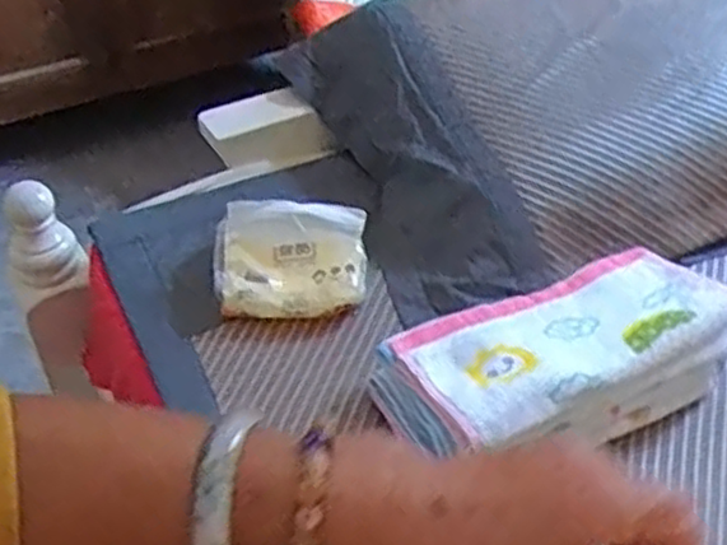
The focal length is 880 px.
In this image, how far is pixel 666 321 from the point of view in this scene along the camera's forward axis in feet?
2.136

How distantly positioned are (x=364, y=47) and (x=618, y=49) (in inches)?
9.99

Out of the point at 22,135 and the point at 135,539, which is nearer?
the point at 135,539

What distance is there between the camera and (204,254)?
783 mm

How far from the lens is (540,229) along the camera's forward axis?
2.526 feet

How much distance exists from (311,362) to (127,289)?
0.625ft

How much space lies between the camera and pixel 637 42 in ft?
2.908

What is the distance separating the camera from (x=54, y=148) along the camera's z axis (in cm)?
166.7

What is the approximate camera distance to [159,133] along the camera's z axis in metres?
1.783

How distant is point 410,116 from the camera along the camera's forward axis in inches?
32.91

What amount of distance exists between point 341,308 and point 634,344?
9.52 inches

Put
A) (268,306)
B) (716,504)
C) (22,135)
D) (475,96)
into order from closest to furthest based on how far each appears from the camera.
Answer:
(716,504) < (268,306) < (475,96) < (22,135)

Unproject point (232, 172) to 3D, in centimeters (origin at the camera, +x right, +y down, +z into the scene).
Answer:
(-13.0, -9.9, 88.1)

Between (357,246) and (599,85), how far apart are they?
11.84 inches

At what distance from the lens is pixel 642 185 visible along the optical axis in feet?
2.678

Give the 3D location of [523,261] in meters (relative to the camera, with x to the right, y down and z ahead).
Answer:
(0.138, -0.009, 0.762)

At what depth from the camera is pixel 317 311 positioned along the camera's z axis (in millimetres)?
742

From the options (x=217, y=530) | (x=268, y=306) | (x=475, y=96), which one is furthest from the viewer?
(x=475, y=96)

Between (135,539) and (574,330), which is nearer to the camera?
(135,539)

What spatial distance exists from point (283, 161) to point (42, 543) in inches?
25.13

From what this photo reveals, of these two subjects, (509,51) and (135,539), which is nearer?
(135,539)

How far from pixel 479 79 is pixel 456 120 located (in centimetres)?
4.7

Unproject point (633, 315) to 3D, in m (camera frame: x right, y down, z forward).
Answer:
(0.207, 0.033, 0.676)
